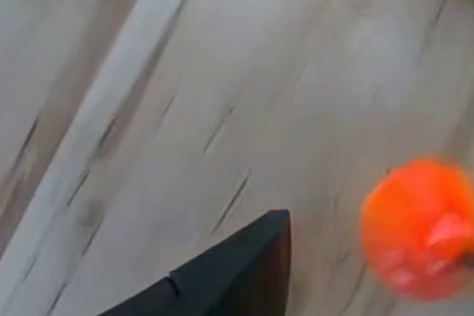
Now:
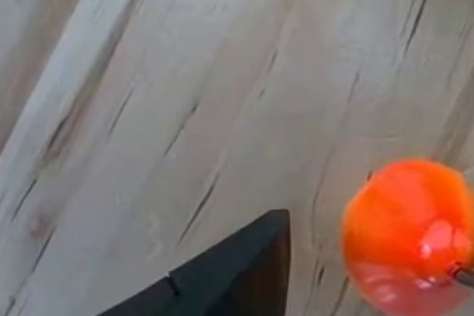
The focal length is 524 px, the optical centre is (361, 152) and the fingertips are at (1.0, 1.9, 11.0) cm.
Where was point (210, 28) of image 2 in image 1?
[245, 41]
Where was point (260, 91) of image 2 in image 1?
[289, 97]
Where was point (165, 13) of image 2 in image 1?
[204, 28]
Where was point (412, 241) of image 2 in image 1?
[424, 231]
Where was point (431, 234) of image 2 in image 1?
[440, 226]
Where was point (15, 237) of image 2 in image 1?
[68, 225]
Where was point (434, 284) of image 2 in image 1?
[443, 269]
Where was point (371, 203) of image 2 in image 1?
[387, 198]
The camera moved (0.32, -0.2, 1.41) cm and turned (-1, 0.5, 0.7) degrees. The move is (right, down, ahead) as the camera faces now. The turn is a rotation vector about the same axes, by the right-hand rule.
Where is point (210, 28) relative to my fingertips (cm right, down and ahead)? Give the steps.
Same point in image 1: (245, 41)
Lens distortion: small
Without the rotation = (245, 41) rotated by (1, -0.5, -0.7) degrees = (238, 33)
Parallax in x = 238 − 210 = 28 px
Pixels from centre = 238 − 361 = -123 px
Depth = (focal length × move right − pixels from centre × move ahead) ÷ parallax = (524 × 0.32 − (-123) × 1.41) ÷ 28 = (167.68 − (-173.43)) ÷ 28 = 341.11 ÷ 28 = 12.2 cm
Right of the camera = (x − centre x) × depth ÷ focal length = (210 − 361) × 12.2 ÷ 524 = -3.5 cm
Down from the camera = (y − centre y) × depth ÷ focal length = (28 − 152) × 12.2 ÷ 524 = -2.9 cm
From the fingertips = (right, down, depth) − fingertips = (-3.5, -2.9, 12.2) − (1.0, 1.9, 11.0) = (-4.5, -4.8, 1.2) cm
Between the fingers? no
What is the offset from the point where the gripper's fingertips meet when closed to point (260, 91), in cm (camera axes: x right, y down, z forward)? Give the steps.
Same point in image 1: (289, 97)
Lens distortion: small
Without the rotation = (289, 97) rotated by (1, -0.5, -0.7) degrees = (283, 89)
Parallax in x = 283 − 260 = 23 px
Pixels from centre = 283 − 361 = -78 px
Depth = (focal length × move right − pixels from centre × move ahead) ÷ parallax = (524 × 0.32 − (-78) × 1.41) ÷ 23 = (167.68 − (-109.98)) ÷ 23 = 277.66 ÷ 23 = 12.1 cm
Right of the camera = (x − centre x) × depth ÷ focal length = (260 − 361) × 12.1 ÷ 524 = -2.3 cm
Down from the camera = (y − centre y) × depth ÷ focal length = (91 − 152) × 12.1 ÷ 524 = -1.4 cm
From the fingertips = (right, down, depth) − fingertips = (-2.3, -1.4, 12.1) − (1.0, 1.9, 11.0) = (-3.3, -3.3, 1.1) cm
Between the fingers? no
